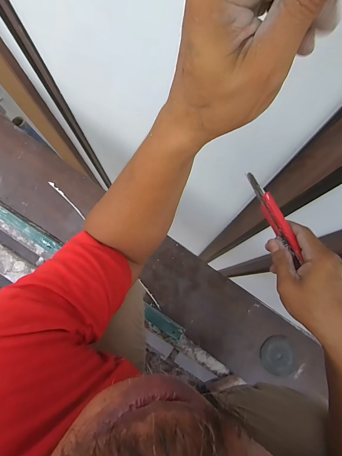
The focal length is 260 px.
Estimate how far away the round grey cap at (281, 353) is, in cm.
73.5
